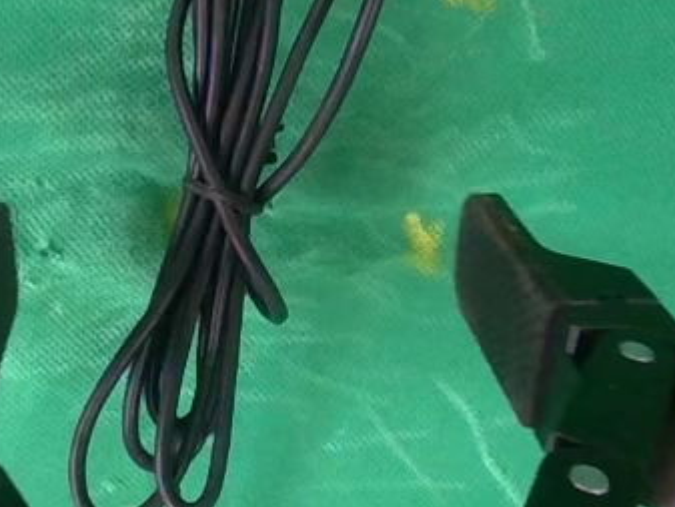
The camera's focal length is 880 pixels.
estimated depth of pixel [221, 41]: 0.16 m
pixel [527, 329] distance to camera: 0.14 m
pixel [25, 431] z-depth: 0.19 m
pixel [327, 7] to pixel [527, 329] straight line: 0.08 m
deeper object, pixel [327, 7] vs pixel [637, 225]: pixel [637, 225]
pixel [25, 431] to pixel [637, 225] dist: 0.15 m
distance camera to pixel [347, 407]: 0.21 m
